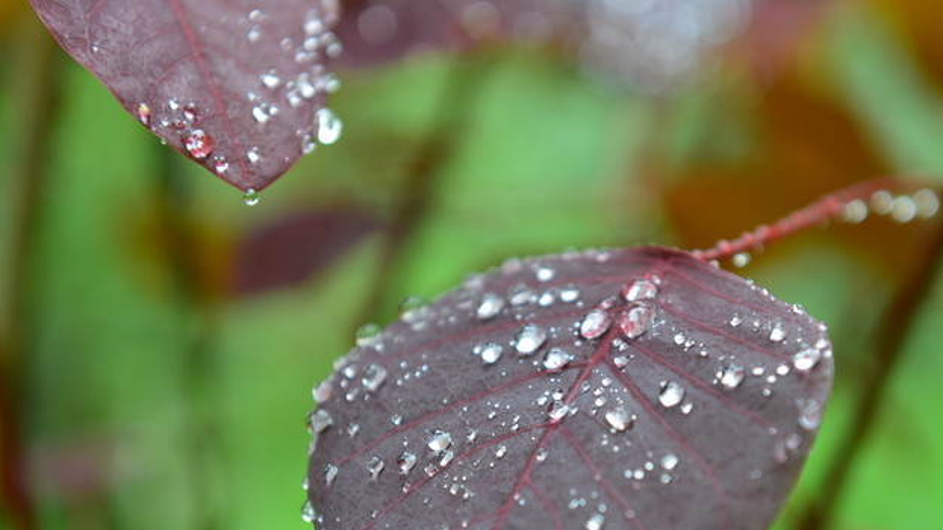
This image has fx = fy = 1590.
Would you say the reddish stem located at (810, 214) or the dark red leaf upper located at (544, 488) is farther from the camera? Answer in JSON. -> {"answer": "reddish stem"}
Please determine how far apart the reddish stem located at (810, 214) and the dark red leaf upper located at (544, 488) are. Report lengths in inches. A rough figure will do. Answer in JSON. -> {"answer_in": 2}
